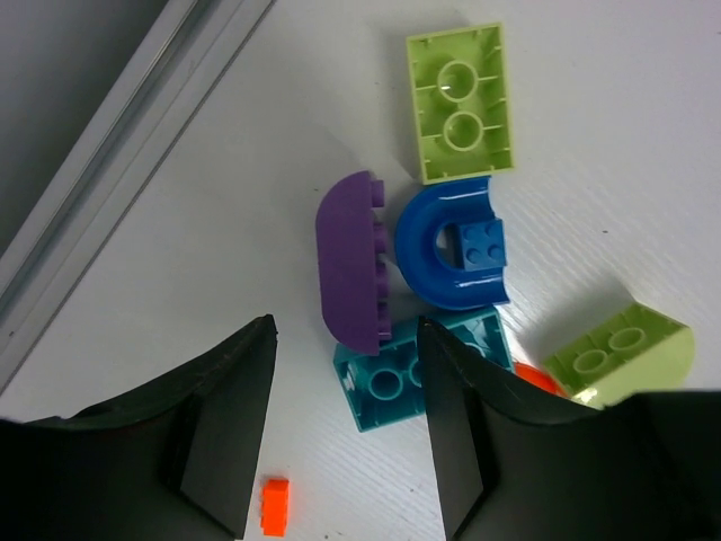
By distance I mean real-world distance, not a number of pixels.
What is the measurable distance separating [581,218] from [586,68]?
5.6 cm

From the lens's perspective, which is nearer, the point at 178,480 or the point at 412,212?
the point at 178,480

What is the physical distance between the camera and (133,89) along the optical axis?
0.168 m

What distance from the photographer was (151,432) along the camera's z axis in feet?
0.212

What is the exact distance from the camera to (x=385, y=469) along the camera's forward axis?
198 mm

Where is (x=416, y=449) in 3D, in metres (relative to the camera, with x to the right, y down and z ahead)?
(0.023, 0.079, 0.196)

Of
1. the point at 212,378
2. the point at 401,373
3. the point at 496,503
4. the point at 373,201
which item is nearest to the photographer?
the point at 496,503

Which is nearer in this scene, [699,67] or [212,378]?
[212,378]

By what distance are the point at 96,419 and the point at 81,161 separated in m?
0.150

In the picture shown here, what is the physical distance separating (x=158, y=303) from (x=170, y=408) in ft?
0.404

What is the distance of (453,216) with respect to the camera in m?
0.168

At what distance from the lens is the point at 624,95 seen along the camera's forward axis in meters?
0.165

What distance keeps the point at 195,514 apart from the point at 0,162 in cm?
18.5

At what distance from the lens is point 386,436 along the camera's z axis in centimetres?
19.5

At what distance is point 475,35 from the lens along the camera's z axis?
144 millimetres

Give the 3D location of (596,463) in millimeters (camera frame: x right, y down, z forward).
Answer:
(22, 19, 42)

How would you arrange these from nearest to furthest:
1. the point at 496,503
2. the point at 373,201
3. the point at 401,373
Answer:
the point at 496,503, the point at 373,201, the point at 401,373

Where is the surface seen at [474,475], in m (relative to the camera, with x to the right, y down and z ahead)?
(0.019, 0.035, 0.074)

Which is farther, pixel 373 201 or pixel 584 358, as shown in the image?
pixel 584 358

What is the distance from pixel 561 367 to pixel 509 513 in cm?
12.8

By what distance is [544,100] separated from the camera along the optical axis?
0.166 meters

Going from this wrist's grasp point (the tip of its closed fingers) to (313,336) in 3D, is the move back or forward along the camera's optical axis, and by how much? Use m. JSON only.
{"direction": "forward", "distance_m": 0.036}

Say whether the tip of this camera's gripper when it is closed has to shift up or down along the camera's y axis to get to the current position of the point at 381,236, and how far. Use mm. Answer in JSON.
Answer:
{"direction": "up", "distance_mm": 30}

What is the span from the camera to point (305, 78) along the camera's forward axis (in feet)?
0.541

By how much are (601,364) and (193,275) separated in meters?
0.163

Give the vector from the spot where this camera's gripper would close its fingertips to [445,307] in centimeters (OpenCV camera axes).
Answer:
(3.7, -0.5, 1.7)

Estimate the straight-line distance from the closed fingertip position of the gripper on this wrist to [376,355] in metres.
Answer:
0.026
